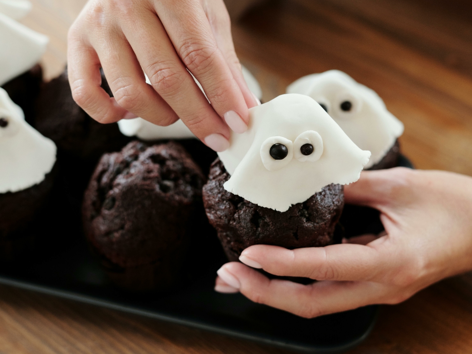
With point 471,301 as zero, what's the depth of point 466,96?
=> 11 cm
Work out how far point 253,249 is from the camera's viewpoint.
=> 39 cm
how far is the chocolate muffin seen at 143,213 from point 471,301 in real life
=> 19 cm
Give me the depth of the frosted ghost muffin seen at 282,178.
=> 38 cm
Work out how far the chocolate muffin seen at 143,213 is from the camera's viewpoint.
=> 42 cm
How far is the frosted ghost muffin seen at 282,178 away from point 253,249?
=> 4 cm
Give an estimate of the distance between point 466,96 and point 335,340.
=> 23 cm
Camera distance of point 335,340?
=> 43 cm
